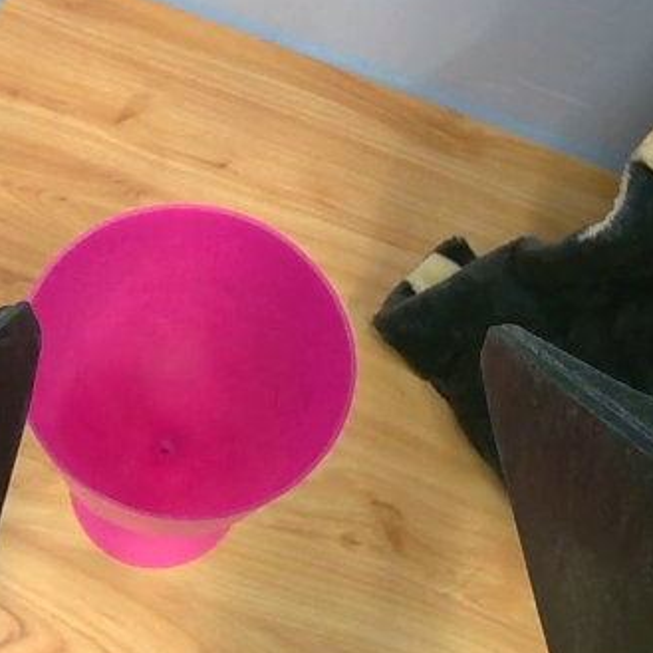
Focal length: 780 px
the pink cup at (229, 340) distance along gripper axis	1.9 in
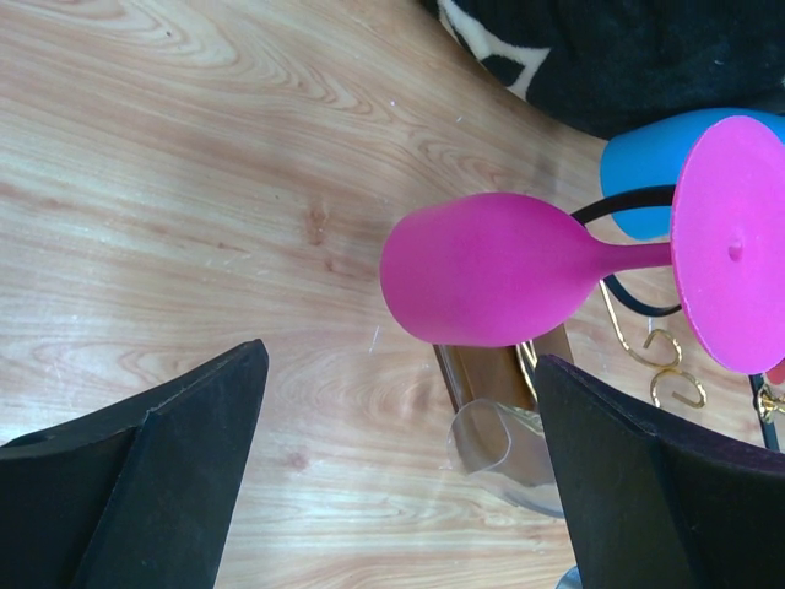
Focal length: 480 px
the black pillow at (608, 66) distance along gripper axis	9.3 in
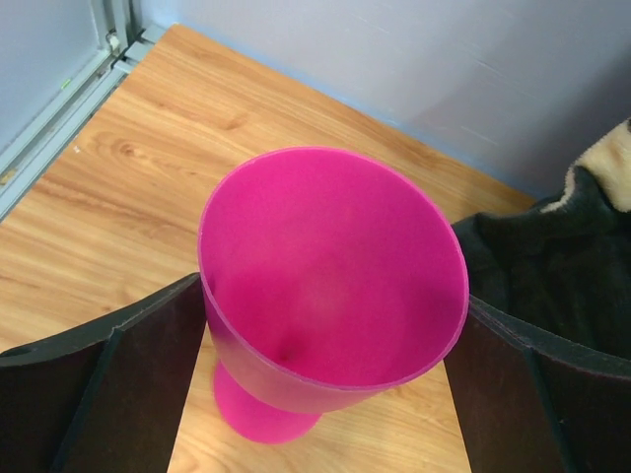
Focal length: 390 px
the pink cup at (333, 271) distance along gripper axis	0.5 in
